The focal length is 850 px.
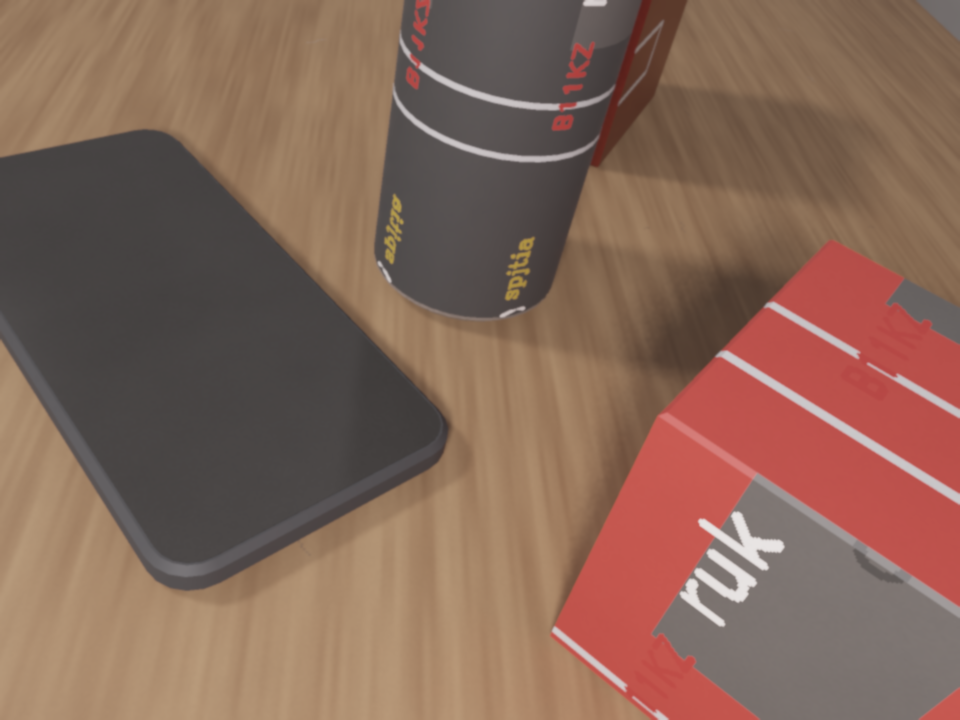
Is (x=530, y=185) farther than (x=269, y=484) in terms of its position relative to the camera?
Yes

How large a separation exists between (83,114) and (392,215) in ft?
0.405

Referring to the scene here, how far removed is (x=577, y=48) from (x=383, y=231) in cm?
7.4

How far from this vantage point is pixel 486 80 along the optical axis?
0.182 metres

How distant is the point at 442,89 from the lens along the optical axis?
188 millimetres

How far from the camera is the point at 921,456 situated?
12.7 centimetres

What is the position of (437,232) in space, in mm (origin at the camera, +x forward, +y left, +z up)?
(211, 11, 32)

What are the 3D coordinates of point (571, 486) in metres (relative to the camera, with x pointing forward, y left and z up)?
(0.199, -0.021, -0.030)

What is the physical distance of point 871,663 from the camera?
120 mm

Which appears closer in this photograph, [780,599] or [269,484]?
[780,599]

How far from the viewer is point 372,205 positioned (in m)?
0.265

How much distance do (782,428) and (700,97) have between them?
0.910 ft

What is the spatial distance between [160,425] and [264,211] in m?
0.094

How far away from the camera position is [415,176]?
206mm

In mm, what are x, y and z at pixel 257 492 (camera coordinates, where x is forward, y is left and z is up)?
(171, 45, -27)

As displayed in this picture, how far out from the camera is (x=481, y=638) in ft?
0.547

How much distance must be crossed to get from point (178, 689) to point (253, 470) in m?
0.044

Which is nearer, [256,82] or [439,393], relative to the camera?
[439,393]

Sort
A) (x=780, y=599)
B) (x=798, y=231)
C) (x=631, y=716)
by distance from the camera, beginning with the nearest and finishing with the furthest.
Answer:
(x=780, y=599) → (x=631, y=716) → (x=798, y=231)

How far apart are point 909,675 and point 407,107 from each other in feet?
0.498

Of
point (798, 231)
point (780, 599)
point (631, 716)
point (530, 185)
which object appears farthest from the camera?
point (798, 231)

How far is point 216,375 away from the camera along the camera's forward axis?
19.2 centimetres

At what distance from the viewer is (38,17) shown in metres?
0.311
